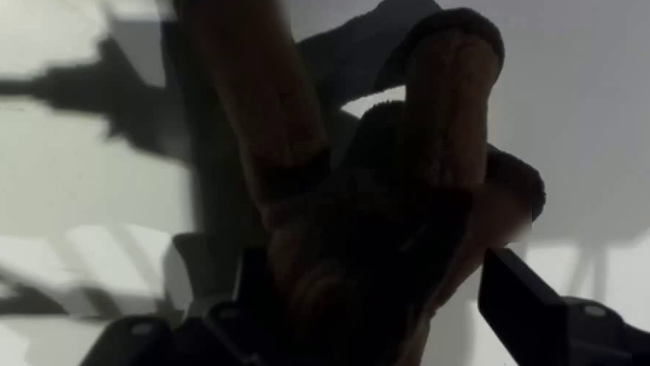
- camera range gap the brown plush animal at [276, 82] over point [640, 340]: 2.8 centimetres.
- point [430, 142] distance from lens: 15.1 centimetres.
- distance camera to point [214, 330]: 11.2 centimetres.
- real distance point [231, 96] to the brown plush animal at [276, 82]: 1.4 centimetres.
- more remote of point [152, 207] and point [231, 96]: Point [152, 207].
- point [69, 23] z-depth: 16.2 centimetres.
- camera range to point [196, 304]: 21.0 centimetres.
